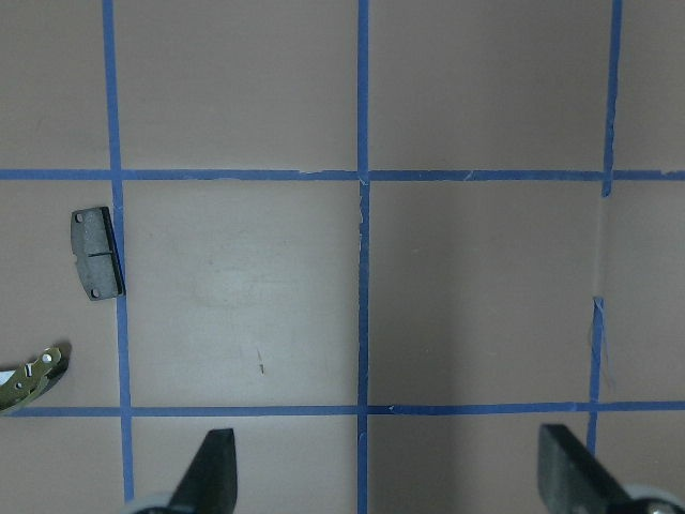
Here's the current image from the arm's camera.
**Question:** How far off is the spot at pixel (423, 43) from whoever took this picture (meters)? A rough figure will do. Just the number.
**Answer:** 0.47

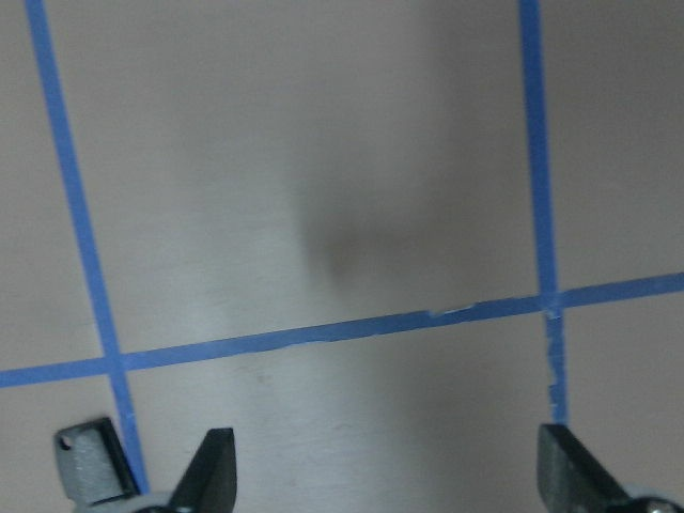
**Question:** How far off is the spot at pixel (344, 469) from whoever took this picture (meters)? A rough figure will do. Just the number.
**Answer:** 0.29

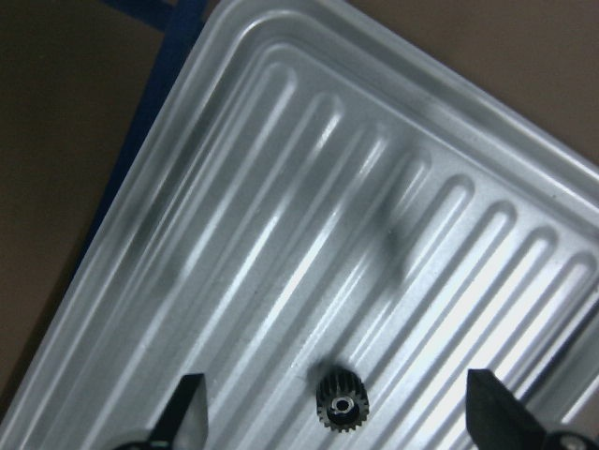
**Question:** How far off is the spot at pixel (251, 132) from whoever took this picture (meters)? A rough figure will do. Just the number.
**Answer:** 0.17

